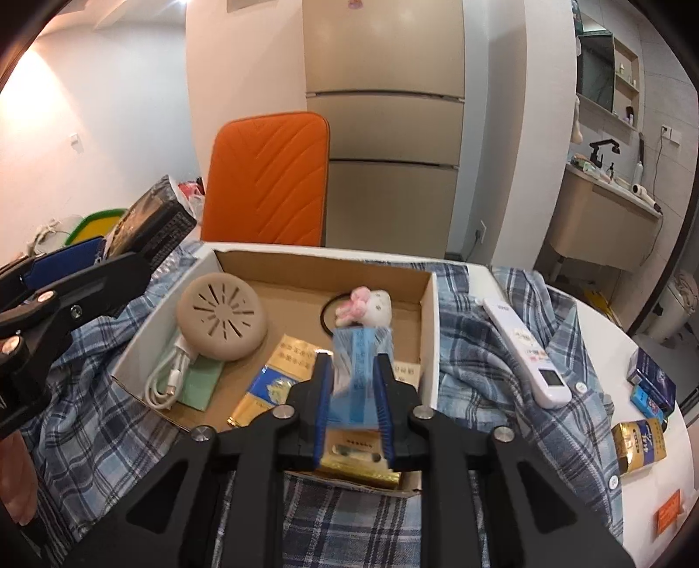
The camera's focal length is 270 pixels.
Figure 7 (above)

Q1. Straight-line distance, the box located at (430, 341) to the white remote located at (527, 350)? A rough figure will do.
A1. 0.09m

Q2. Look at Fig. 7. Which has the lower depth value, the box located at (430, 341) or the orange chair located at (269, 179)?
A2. the box

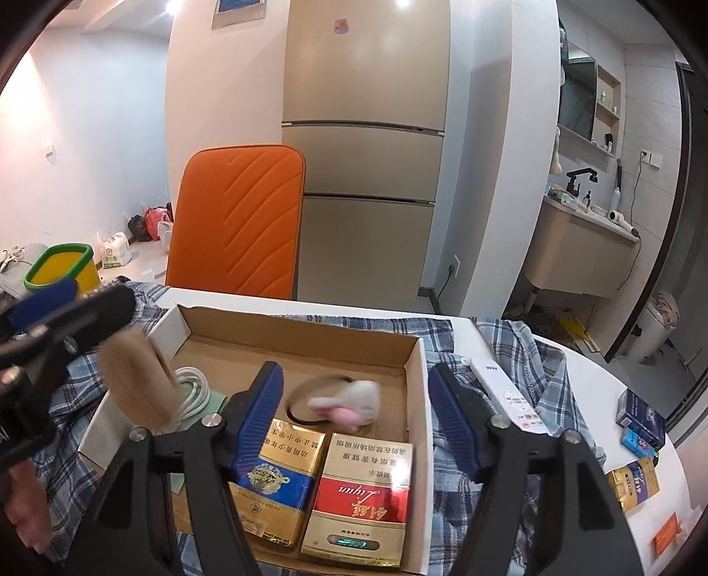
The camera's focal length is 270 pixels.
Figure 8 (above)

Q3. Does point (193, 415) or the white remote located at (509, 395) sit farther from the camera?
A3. the white remote located at (509, 395)

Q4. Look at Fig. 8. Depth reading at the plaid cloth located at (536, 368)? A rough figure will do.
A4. 0.24m

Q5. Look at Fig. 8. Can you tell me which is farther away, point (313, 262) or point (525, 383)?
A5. point (313, 262)

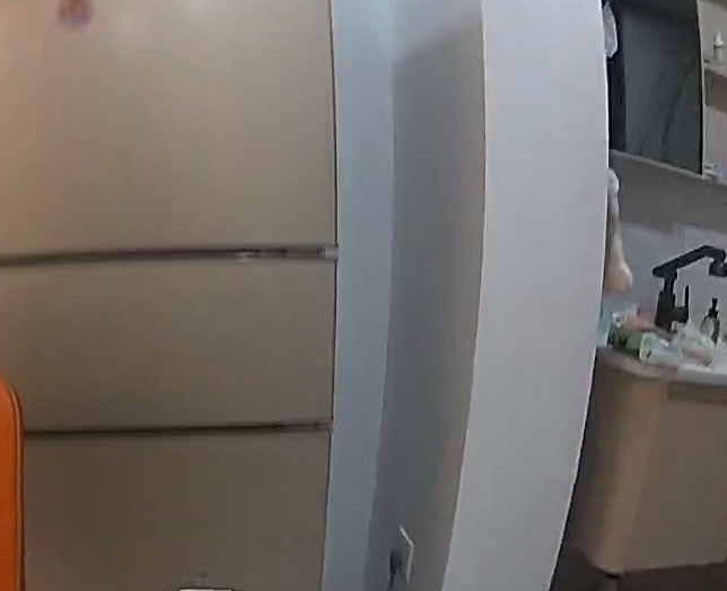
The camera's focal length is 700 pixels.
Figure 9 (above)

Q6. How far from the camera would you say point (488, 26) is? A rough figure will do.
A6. 1.07m

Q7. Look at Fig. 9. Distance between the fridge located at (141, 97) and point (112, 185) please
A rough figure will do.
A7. 0.13m

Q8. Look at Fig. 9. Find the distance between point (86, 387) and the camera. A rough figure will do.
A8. 0.89m

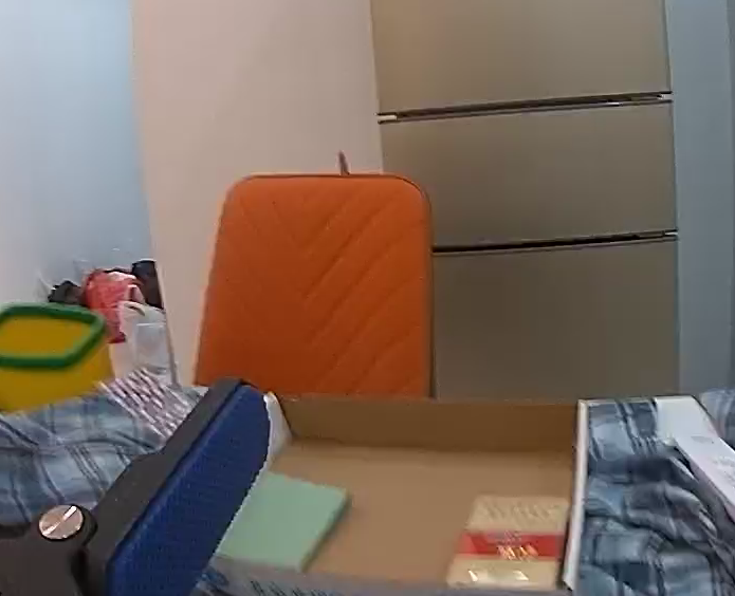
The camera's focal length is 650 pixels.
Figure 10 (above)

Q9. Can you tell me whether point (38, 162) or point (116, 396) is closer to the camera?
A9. point (116, 396)

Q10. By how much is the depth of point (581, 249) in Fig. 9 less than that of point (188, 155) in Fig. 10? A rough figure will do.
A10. 0.71m

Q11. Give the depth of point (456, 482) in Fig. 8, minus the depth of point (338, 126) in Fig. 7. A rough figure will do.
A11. -0.62m

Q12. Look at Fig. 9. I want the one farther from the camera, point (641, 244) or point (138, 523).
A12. point (641, 244)

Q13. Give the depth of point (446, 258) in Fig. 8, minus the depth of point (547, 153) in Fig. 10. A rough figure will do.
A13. 0.37m

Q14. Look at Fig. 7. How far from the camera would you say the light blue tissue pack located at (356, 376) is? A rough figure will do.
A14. 0.14m

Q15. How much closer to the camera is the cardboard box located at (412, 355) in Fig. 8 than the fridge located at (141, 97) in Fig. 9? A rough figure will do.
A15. 0.64m

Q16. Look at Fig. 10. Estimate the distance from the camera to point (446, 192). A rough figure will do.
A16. 1.14m

